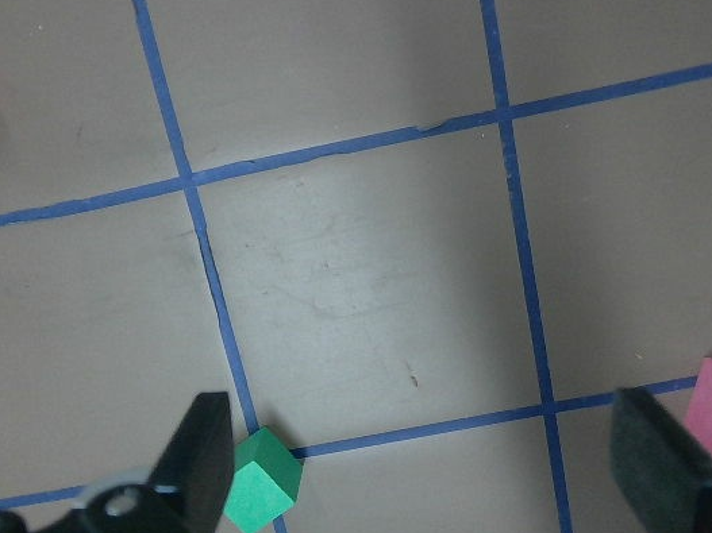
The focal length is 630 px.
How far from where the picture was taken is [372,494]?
540 mm

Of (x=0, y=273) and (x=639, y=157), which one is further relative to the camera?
(x=0, y=273)

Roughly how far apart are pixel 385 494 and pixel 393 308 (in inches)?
6.52

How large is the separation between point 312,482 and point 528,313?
22.9 centimetres

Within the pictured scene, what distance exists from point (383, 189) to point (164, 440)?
0.28 m

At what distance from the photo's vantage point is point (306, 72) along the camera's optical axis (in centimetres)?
45.3

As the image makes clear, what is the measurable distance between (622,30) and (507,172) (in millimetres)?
126

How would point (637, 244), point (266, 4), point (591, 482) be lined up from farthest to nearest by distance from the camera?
1. point (591, 482)
2. point (637, 244)
3. point (266, 4)

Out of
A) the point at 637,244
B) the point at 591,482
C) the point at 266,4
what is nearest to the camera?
the point at 266,4

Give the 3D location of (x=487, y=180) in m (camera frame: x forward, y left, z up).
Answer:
(0.467, -0.098, 0.064)

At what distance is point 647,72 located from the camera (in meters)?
0.44

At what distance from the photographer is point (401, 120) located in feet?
1.50

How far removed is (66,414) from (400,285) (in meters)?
0.30

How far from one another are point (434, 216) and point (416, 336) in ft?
0.32

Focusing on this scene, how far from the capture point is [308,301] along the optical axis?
49.8 cm

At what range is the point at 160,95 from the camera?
1.517 ft

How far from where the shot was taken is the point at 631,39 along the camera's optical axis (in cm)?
43.6

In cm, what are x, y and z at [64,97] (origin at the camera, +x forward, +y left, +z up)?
(46.6, 21.4, 12.4)

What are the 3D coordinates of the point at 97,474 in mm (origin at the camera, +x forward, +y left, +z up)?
(546, 218, -176)

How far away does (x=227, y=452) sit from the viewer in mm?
141

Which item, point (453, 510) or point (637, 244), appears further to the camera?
point (453, 510)

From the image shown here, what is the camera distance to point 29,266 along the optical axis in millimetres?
501
